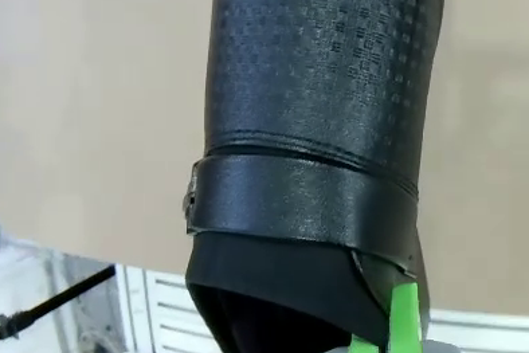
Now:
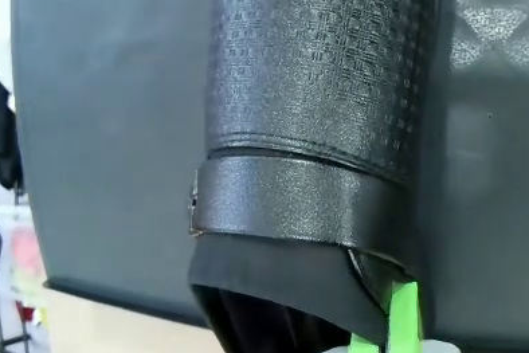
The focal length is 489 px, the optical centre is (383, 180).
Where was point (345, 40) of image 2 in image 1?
moved
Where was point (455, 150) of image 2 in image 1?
out of view
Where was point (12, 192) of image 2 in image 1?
out of view
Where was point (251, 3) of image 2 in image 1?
moved
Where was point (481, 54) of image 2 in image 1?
out of view
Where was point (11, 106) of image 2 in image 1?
out of view
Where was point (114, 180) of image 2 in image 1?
out of view
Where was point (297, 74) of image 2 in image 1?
moved
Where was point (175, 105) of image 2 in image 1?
out of view
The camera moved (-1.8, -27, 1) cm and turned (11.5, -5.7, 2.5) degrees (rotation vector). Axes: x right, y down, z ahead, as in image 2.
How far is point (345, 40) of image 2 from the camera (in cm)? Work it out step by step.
In image 1: it moved, so can't triangulate
Depth by eye: about 12.7 cm
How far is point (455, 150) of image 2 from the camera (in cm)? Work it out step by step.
In image 1: out of view, so can't triangulate
Depth by eye: about 22.6 cm
